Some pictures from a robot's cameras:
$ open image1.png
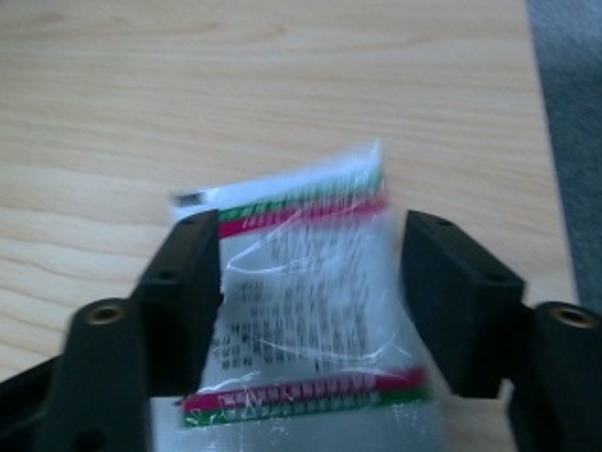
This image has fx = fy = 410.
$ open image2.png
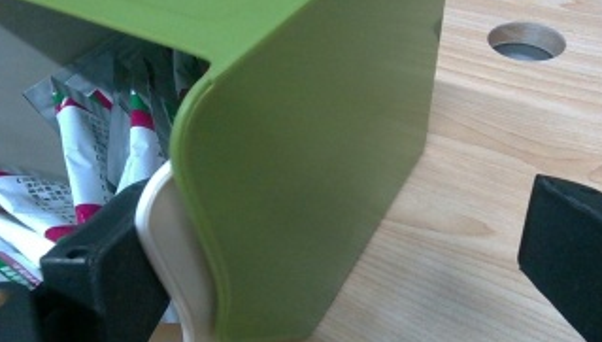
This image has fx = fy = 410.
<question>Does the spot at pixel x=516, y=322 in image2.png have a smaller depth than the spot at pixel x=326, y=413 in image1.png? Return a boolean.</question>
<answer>false</answer>
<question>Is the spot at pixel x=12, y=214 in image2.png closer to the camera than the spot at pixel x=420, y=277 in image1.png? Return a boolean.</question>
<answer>false</answer>
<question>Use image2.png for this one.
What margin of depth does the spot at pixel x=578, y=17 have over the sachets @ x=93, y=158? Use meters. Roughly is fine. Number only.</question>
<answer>0.14</answer>
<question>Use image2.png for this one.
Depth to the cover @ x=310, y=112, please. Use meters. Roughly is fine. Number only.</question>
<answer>0.10</answer>
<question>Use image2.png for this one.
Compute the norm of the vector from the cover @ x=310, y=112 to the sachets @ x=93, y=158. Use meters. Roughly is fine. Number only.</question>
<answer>0.10</answer>
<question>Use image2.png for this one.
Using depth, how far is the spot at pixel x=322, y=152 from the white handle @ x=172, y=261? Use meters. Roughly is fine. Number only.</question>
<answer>0.05</answer>
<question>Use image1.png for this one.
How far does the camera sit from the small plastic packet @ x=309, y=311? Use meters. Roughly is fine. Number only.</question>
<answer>0.10</answer>
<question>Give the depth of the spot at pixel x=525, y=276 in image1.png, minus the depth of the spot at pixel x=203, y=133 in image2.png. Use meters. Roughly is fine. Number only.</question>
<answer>0.05</answer>
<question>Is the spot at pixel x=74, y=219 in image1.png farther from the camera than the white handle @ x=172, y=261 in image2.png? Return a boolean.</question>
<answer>true</answer>
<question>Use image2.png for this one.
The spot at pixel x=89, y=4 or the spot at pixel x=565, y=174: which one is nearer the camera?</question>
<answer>spot at pixel x=89, y=4</answer>
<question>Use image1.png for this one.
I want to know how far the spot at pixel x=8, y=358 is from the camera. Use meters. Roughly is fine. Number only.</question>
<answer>0.11</answer>
